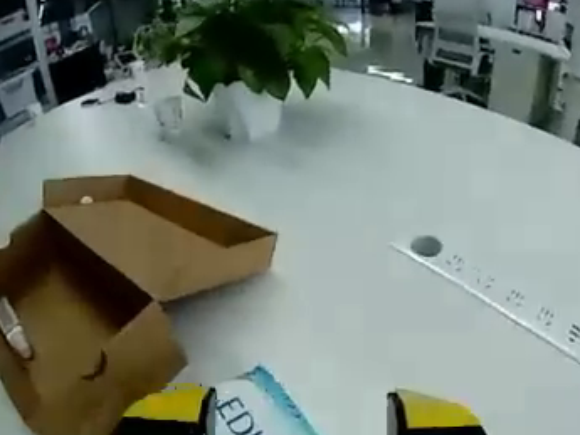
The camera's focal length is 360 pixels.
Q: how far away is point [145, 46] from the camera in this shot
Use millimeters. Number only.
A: 612
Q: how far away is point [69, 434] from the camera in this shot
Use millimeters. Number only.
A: 194
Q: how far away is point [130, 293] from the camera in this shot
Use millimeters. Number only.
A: 302
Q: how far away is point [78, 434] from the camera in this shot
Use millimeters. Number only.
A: 202
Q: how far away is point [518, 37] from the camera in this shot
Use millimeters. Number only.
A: 2262
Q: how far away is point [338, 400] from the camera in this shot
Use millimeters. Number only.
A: 272
